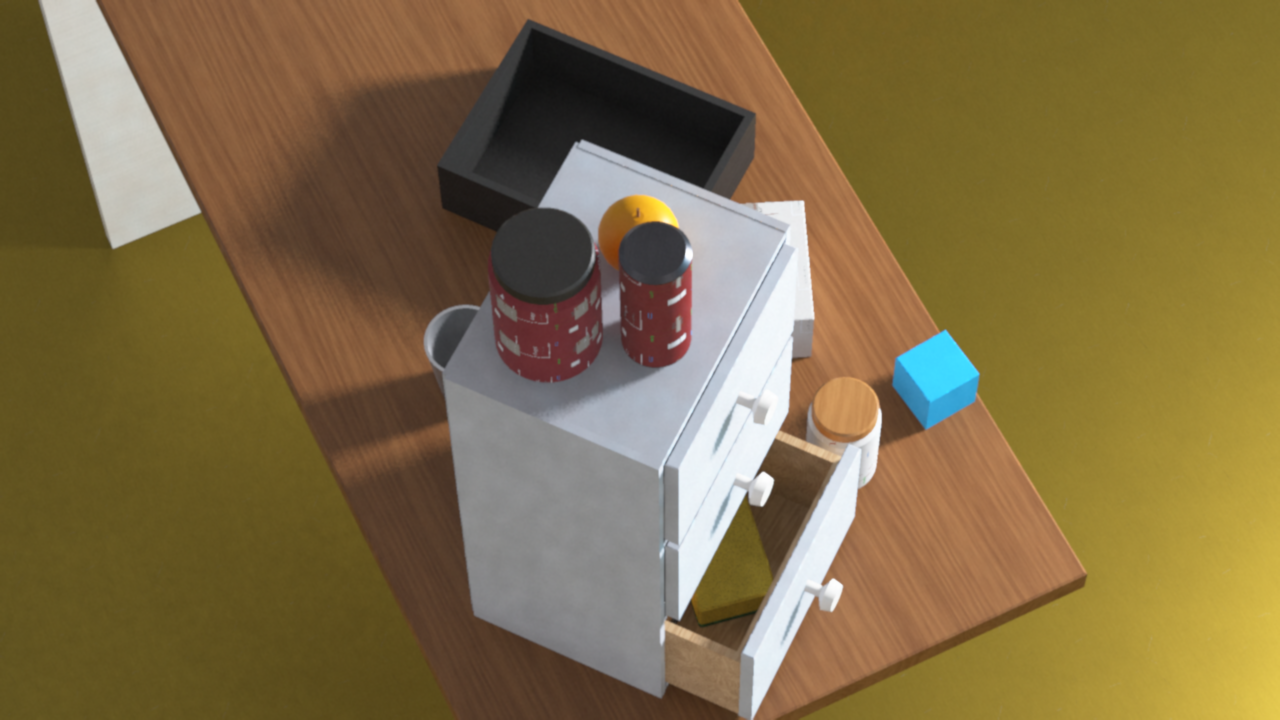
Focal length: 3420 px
The jar at x=846, y=421 has a depth from the camera of 290cm.
The vector from the point at x=1201, y=494 to the cube at x=935, y=379 has a length of 110cm.
The range offset of the cube at x=935, y=379 beyond the can at x=655, y=293 is 53cm.
Of the point at x=838, y=436 and the point at x=1201, y=494, nearest the camera position is the point at x=838, y=436.
Seen from the camera, the point at x=490, y=268 lies at a depth of 248cm.
Measured from the camera, the point at x=735, y=676 is 282cm away.
The point at x=584, y=637 sits 287cm from the camera.
Relative to the camera, the point at x=554, y=596 sits at a depth of 282cm.
